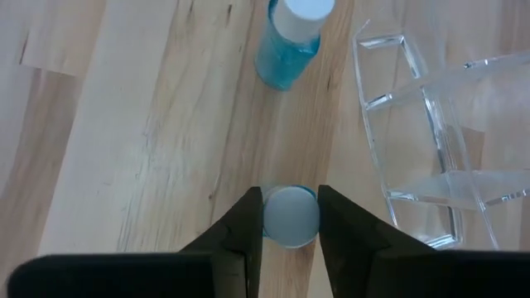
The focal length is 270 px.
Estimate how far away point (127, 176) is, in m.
0.18
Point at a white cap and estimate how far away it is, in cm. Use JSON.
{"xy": [299, 15], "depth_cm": 10.8}
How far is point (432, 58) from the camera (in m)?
0.23
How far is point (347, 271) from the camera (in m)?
0.07
